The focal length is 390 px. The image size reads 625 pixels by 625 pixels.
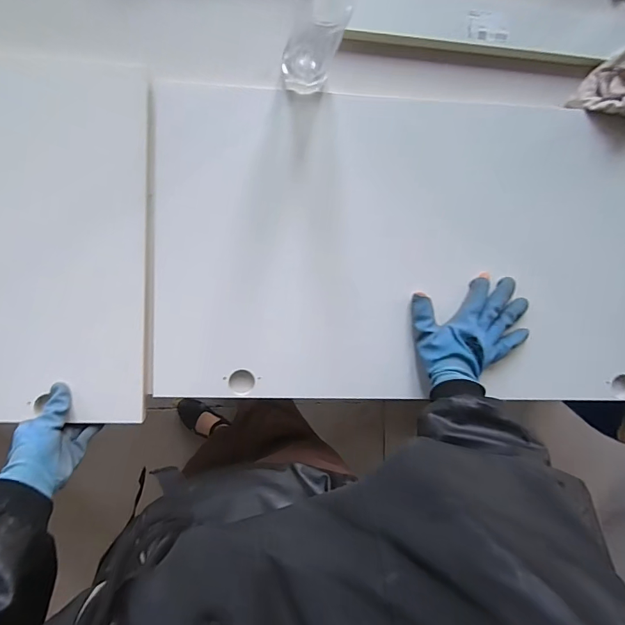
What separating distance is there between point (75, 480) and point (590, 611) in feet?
4.153

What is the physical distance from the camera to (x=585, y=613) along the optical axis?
20.4cm

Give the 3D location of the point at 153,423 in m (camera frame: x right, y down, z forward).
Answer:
(-0.526, 0.363, 1.251)

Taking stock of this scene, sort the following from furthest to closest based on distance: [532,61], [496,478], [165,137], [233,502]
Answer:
1. [532,61]
2. [165,137]
3. [233,502]
4. [496,478]

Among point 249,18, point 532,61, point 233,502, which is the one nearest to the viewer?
point 233,502

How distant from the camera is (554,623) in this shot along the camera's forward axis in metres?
0.193

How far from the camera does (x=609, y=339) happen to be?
0.668 metres

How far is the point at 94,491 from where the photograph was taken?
112.3cm

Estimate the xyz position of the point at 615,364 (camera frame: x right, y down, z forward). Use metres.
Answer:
(0.456, 0.080, 0.647)

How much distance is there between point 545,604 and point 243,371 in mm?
400

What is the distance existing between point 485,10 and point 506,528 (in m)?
0.651

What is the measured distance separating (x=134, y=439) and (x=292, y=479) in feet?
3.093

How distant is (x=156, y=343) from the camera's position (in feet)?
1.686

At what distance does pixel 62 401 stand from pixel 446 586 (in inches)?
18.75

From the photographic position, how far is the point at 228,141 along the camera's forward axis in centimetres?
50.4

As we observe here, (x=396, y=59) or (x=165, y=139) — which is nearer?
(x=165, y=139)

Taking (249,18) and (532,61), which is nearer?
(249,18)

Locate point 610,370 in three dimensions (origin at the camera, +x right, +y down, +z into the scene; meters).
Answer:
(0.444, 0.087, 0.640)

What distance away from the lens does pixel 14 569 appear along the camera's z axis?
0.335 m

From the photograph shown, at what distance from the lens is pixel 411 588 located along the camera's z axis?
21.3cm

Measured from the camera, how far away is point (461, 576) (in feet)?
0.710

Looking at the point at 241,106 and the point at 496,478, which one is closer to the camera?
the point at 496,478

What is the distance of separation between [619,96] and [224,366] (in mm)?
661
